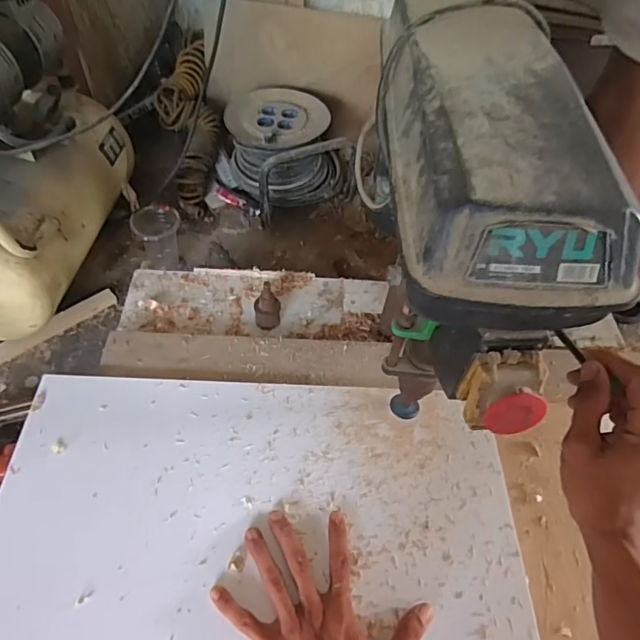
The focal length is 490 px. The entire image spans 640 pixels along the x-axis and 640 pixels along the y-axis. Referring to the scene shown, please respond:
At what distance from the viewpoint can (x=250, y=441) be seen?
0.55 metres

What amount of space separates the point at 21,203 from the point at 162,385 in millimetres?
383

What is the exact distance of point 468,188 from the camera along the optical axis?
11.20 inches

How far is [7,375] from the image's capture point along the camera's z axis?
0.83m

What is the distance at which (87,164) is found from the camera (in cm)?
87.8

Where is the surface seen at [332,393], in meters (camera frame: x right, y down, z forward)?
(0.016, 0.088, 0.591)

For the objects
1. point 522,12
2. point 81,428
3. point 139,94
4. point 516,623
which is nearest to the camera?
point 522,12

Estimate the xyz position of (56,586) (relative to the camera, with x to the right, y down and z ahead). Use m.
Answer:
(-0.240, 0.242, 0.449)

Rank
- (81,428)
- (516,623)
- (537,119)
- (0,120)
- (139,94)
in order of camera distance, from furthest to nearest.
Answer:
(139,94)
(0,120)
(81,428)
(516,623)
(537,119)

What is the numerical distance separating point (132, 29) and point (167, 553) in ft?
3.74

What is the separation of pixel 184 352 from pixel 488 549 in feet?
1.34

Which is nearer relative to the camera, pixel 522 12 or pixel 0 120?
pixel 522 12

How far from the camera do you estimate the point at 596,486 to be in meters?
0.36

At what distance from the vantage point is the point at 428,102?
1.114ft

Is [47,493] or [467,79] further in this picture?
[47,493]

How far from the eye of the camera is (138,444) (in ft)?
1.76

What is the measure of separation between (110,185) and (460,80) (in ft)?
2.53

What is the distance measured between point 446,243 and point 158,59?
124.2cm

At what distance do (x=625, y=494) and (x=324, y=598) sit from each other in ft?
0.88

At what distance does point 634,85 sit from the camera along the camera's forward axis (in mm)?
556

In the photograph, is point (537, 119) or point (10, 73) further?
point (10, 73)

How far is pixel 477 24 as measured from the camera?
387mm

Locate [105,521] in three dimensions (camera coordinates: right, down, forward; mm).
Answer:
(-211, 198, 486)
